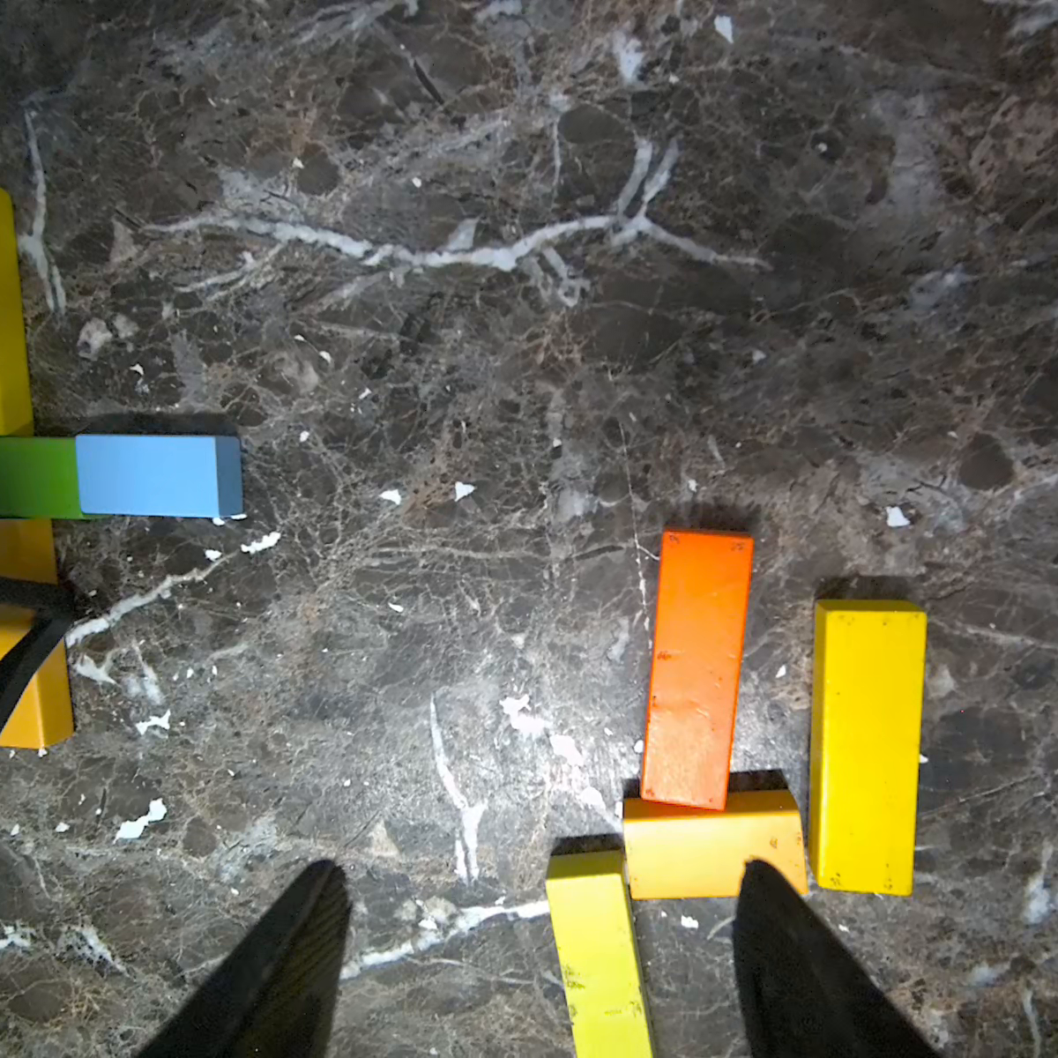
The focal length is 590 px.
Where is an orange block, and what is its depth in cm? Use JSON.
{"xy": [693, 674], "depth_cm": 20.1}
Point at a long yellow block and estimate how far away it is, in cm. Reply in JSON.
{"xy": [586, 875], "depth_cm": 21.7}
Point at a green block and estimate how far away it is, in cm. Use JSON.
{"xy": [11, 475], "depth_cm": 23.5}
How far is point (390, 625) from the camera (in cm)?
23.2
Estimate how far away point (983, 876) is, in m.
0.207
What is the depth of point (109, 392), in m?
0.241
